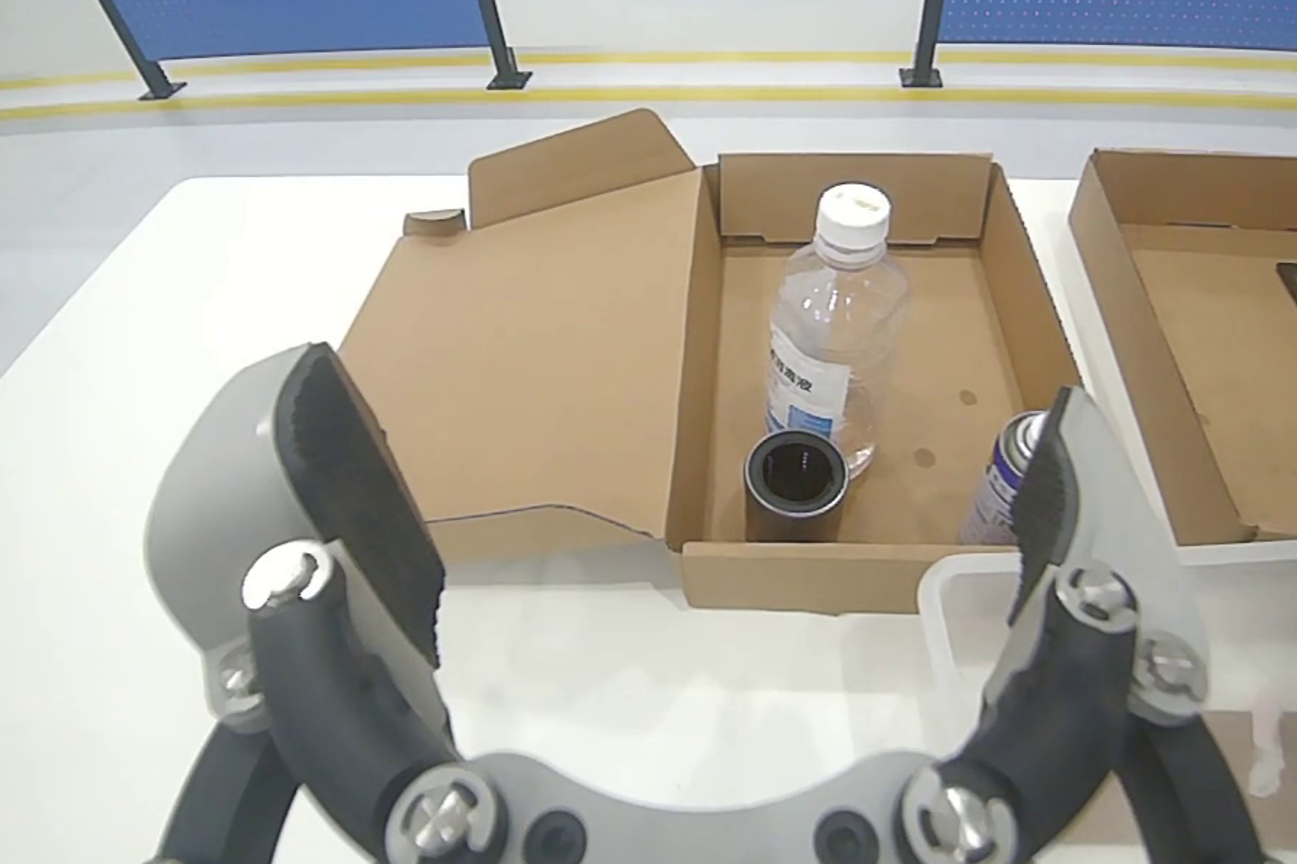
- How far away from the viewer does the black cylinder at column 793, row 484 sit (cm)? Roughly is fine. Leave out the unit.
= 35
- Let's figure out how wide the black cylinder at column 793, row 484 is. In cm, please. Roughly is fine. Leave out the unit.
= 5
